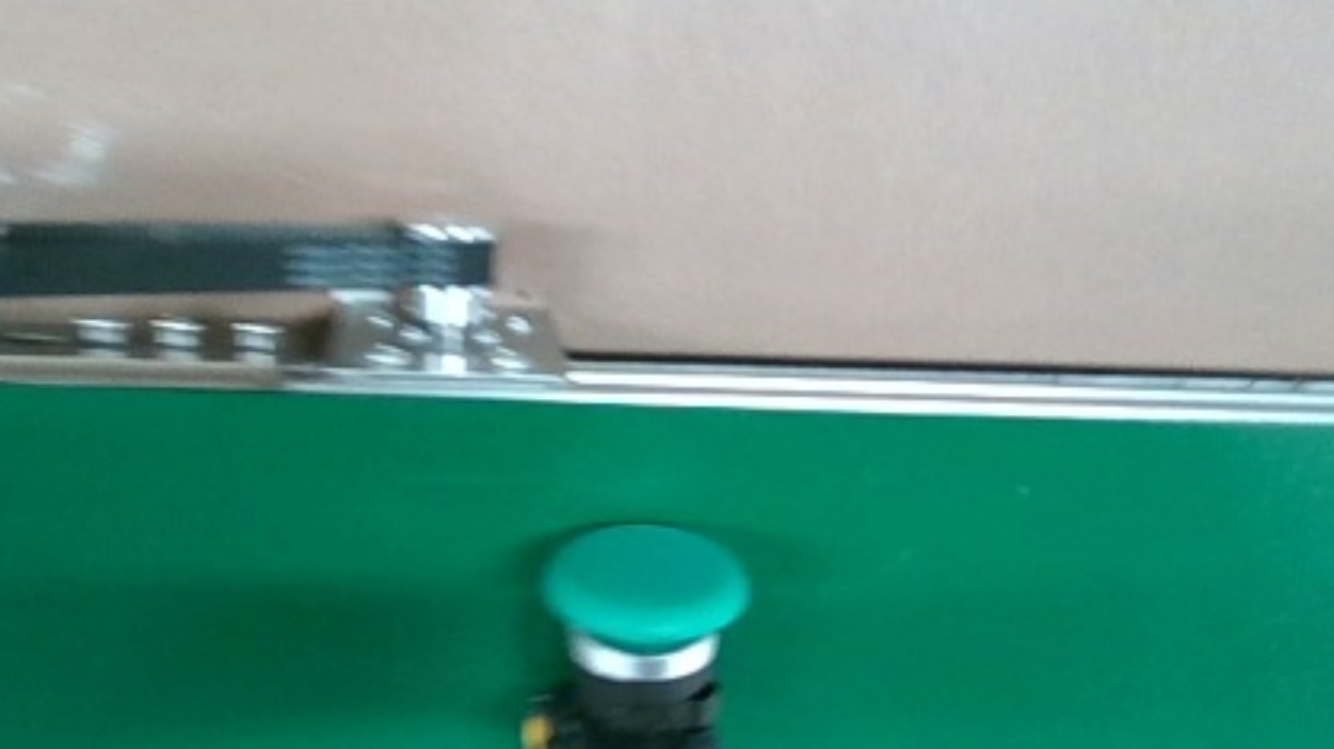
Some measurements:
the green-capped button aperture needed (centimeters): 2.6
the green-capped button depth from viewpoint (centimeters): 24.6
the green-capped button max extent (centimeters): 4.1
